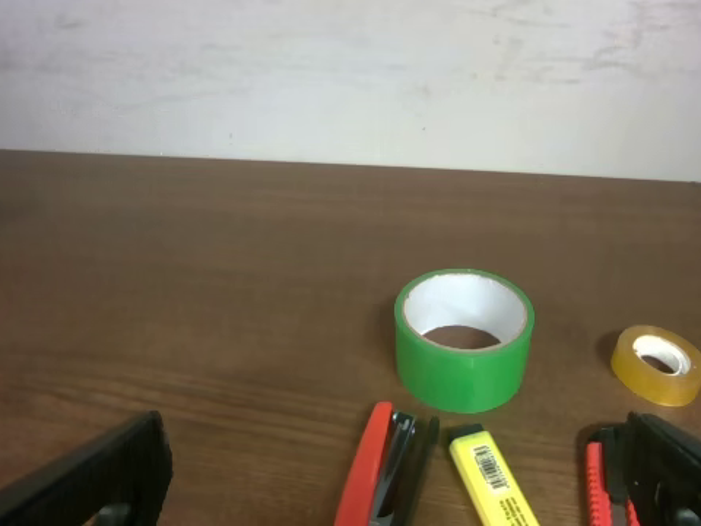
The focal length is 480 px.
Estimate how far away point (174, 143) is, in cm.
66.6
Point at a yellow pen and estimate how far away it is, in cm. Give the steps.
Pixel: (482, 475)
Edges: (469, 490), (509, 470)
Size in the image = √((509 - 469)² + (490 - 470)²) = 45 px
Actual size ≈ 2.3 cm
Distance = focal length × actual size / size in the image = 480 × 2.3 / 45 = 24.5 cm
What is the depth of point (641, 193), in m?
0.554
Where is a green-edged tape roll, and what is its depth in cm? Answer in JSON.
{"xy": [463, 380], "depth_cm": 28.0}
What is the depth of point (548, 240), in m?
0.469
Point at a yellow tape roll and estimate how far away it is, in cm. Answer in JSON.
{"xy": [647, 344], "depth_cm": 32.4}
